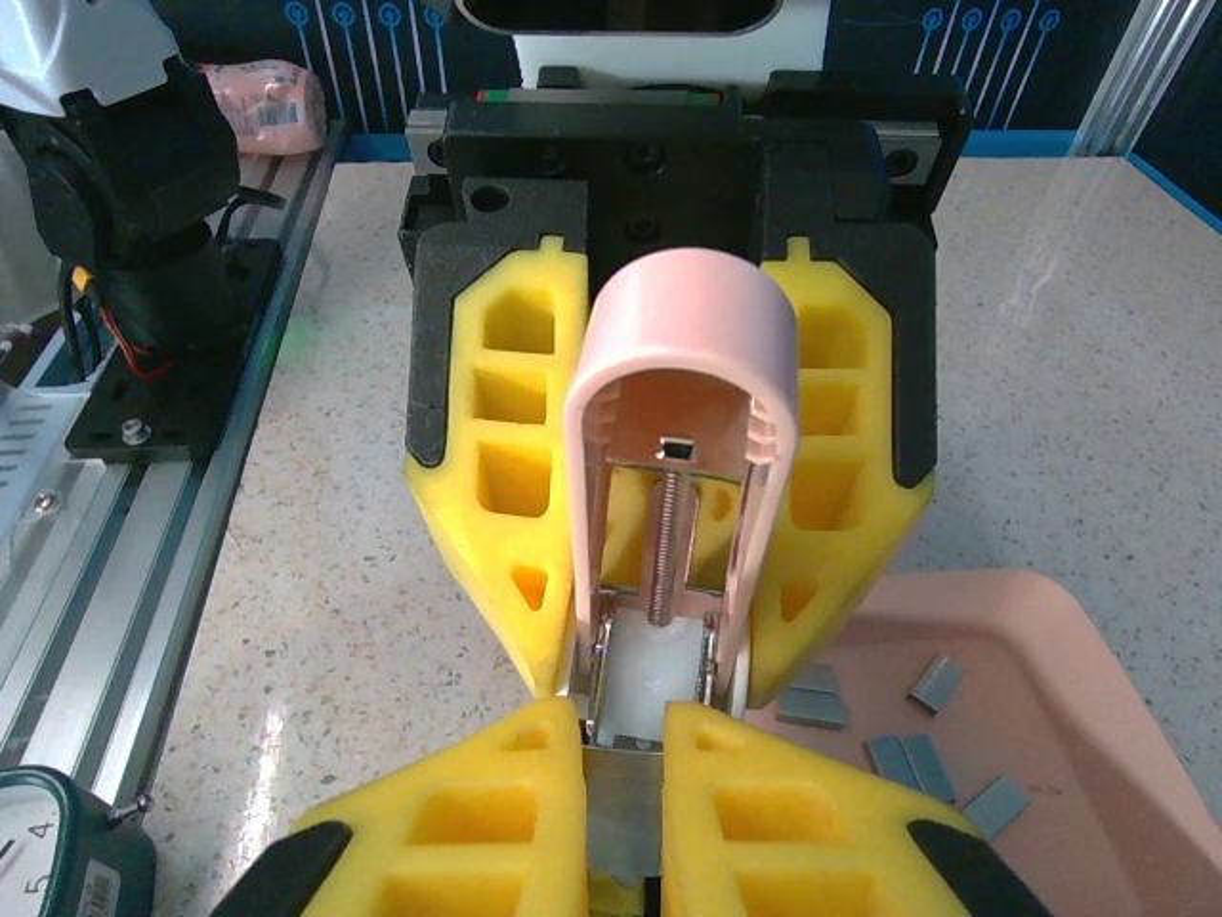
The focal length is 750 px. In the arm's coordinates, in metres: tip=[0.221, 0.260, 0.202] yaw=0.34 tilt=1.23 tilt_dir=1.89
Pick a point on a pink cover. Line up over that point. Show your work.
Pink cover: at (684, 363)
Spot straight below the gripper: (621, 762)
Offset right in the image ≈ 0.002 m
Offset up in the image ≈ 0.011 m
Image right, in the arm's axes = (cos(yaw), sin(yaw)) = (cos(0.34), sin(0.34)) = (0.943, 0.333)
Image up, in the arm's axes = (-sin(yaw), cos(yaw)) = (-0.333, 0.943)
Move = offset right × image right + offset up × image up = 0.002 × (0.943, 0.333) + 0.011 × (-0.333, 0.943) = (-0.002, 0.011) m
New position = tip + move = (0.221, 0.260) + (-0.002, 0.011) = (0.219, 0.271) m
Length of the move = √((-0.002)² + 0.011²) = 0.011 m
Lined up already (within 0.02 m)? 0.011 < 0.02, so yes
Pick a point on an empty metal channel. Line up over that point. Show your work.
Empty metal channel: at (661, 661)
Spot straight below the gripper: (621, 762)
Offset right in the image ≈ 0.006 m
Offset up in the image ≈ 0.013 m
Image right, in the arm's axes = (cos(yaw), sin(yaw)) = (cos(0.34), sin(0.34)) = (0.943, 0.333)
Image up, in the arm's axes = (-sin(yaw), cos(yaw)) = (-0.333, 0.943)
Move = offset right × image right + offset up × image up = 0.006 × (0.943, 0.333) + 0.013 × (-0.333, 0.943) = (0.001, 0.014) m
New position = tip + move = (0.221, 0.260) + (0.001, 0.014) = (0.222, 0.274) m
Length of the move = √(0.001² + 0.014²) = 0.014 m
Lined up already (within 0.02 m)? 0.014 < 0.02, so yes
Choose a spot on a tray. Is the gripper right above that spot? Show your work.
Tray: at (1070, 648)
Spot straight below the gripper: (621, 762)
Offset right in the image ≈ 0.188 m
Offset up in the image ≈ 0.112 m
Image right, in the arm's axes = (cos(yaw), sin(yaw)) = (cos(0.34), sin(0.34)) = (0.943, 0.333)
Image up, in the arm's axes = (-sin(yaw), cos(yaw)) = (-0.333, 0.943)
Move = offset right × image right + offset up × image up = 0.188 × (0.943, 0.333) + 0.112 × (-0.333, 0.943) = (0.140, 0.168) m
New position = tip + move = (0.221, 0.260) + (0.140, 0.168) = (0.361, 0.428) m
Length of the move = √(0.140² + 0.168²) = 0.219 m
Lined up (within 0.02 m)? 0.219 ≥ 0.02, so no
